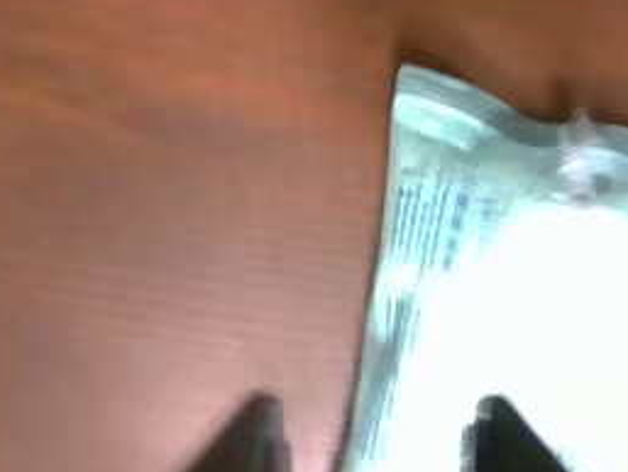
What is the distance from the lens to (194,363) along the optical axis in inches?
8.44

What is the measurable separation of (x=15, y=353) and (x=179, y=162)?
6.8 centimetres

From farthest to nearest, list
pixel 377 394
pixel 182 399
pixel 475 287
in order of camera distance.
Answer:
pixel 182 399
pixel 377 394
pixel 475 287

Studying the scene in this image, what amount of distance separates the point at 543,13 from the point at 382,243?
7.0 cm

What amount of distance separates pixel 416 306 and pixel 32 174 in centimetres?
10.5

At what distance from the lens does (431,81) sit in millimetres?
191

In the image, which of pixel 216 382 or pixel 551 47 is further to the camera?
pixel 216 382

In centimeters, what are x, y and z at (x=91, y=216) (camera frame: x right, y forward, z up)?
(-5.7, 21.0, 0.6)

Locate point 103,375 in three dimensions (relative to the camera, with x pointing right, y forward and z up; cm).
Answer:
(-5.5, 21.7, -3.6)

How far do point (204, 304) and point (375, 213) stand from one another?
0.050 metres

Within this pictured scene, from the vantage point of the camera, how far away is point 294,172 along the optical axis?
20.3 cm

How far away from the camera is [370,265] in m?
0.205

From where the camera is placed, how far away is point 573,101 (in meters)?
0.192

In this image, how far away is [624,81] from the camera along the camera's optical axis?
0.190 metres

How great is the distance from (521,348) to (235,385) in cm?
7.6

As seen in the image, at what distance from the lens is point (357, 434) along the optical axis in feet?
0.676

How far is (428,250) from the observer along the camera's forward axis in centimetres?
17.7

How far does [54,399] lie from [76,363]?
1.2 cm

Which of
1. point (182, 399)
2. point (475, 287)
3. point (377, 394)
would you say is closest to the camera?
point (475, 287)

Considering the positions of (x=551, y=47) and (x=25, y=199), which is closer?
(x=551, y=47)

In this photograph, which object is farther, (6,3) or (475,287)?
(6,3)

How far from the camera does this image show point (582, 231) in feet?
0.577

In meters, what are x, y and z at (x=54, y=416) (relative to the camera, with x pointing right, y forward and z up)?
(-0.068, 0.221, -0.047)
